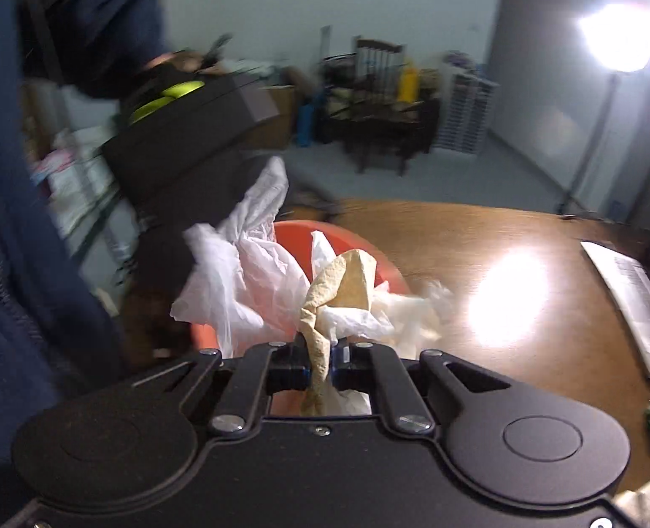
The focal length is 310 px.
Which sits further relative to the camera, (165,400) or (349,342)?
(349,342)

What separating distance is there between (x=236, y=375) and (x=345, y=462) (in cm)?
4.0

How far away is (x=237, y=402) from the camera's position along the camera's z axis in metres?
0.06

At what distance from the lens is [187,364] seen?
0.261ft

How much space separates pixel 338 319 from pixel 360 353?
0.01 m

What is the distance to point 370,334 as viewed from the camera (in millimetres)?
113

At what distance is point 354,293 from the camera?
0.12 metres

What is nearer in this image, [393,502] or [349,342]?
[393,502]

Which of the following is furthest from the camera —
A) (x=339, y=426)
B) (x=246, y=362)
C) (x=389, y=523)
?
(x=246, y=362)

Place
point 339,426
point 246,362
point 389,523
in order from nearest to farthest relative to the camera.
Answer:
point 389,523, point 339,426, point 246,362

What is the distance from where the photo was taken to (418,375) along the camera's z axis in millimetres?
87

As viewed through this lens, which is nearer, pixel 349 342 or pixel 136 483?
pixel 136 483

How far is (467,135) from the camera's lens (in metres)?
2.56

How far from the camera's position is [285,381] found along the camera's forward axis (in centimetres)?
9.1

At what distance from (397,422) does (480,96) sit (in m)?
3.04

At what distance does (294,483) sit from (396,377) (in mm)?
43

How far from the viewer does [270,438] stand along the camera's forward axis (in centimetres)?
5.4

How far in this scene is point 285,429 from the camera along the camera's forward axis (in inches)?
2.23

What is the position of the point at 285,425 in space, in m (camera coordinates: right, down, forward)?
(-0.008, 0.033, 0.058)

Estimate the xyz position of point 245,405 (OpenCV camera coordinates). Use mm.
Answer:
(-17, 31, 63)

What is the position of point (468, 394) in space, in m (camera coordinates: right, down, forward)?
(0.034, 0.031, 0.065)

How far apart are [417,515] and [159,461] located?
0.140 ft
